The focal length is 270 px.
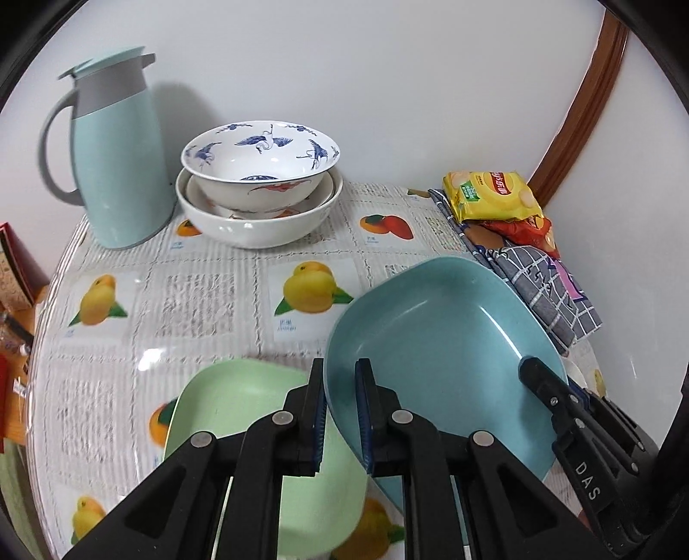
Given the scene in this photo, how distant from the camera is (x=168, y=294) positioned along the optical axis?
230 millimetres

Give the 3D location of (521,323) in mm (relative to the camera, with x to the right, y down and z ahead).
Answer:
(120, 15, 145)

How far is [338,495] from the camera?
0.16 m

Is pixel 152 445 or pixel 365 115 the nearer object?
pixel 152 445

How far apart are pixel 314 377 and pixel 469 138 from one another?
1.742 feet

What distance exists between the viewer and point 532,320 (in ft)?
0.46

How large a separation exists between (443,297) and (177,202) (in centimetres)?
36.6

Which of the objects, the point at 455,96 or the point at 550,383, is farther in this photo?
the point at 455,96

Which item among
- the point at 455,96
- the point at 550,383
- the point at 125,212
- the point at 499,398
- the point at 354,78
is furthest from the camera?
the point at 455,96

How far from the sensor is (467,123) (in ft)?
1.23

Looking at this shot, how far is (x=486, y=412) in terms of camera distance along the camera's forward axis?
133 millimetres

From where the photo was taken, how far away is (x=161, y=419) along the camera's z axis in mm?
166

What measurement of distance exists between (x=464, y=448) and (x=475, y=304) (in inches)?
4.55

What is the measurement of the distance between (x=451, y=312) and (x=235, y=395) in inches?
6.61

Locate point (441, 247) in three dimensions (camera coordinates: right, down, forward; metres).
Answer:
(0.155, -0.081, 0.378)

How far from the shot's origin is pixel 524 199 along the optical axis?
361mm

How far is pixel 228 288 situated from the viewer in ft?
0.83

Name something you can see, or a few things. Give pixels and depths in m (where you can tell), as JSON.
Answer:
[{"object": "crane-painted bowl", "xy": [260, 156], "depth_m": 0.317}, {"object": "light blue jug", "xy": [113, 147]}, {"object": "desk", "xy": [206, 276], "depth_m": 0.253}, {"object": "pale green plate", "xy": [228, 414], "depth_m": 0.179}, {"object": "blue plate", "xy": [434, 345], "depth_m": 0.144}, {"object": "wider white bowl", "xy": [258, 219]}]
